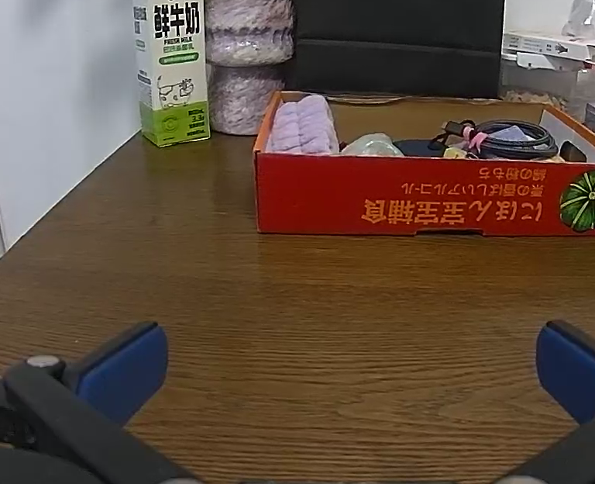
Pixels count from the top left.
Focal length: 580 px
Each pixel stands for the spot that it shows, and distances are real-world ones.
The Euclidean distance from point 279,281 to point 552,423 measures 8.6 inches.
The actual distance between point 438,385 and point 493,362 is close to 1.6 inches.
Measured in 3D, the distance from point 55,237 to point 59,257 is 1.6 inches.
